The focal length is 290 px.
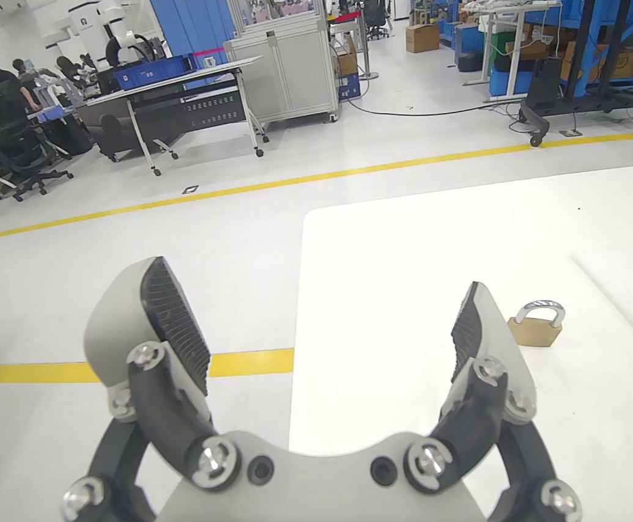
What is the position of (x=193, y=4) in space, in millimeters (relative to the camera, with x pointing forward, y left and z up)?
(4630, 1994, 4145)

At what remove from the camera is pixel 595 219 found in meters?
0.377

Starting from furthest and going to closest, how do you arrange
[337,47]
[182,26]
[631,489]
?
[182,26], [337,47], [631,489]

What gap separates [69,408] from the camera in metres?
1.171

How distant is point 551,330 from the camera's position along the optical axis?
10.23 inches

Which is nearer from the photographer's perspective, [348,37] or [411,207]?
[411,207]

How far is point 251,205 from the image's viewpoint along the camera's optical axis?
2.040m

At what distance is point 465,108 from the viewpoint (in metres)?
2.572

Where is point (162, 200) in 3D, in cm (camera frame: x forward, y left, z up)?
(240.2, 124.9, 49.0)

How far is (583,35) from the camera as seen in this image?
1.662 metres

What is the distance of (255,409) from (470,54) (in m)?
4.330

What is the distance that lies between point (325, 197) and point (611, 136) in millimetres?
2014

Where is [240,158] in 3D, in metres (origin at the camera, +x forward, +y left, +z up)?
(2.711, 0.694, 0.944)

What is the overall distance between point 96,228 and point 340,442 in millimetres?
2714

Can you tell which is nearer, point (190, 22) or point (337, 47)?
point (337, 47)

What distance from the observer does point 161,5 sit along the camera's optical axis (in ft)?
14.266

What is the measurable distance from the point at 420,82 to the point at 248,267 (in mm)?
3264

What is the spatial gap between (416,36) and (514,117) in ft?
11.376

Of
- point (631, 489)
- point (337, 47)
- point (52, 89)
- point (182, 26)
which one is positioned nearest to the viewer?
point (631, 489)

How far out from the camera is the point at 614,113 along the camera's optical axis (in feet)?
6.745

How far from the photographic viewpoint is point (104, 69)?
2.907 metres

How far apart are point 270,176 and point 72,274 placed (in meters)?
1.509
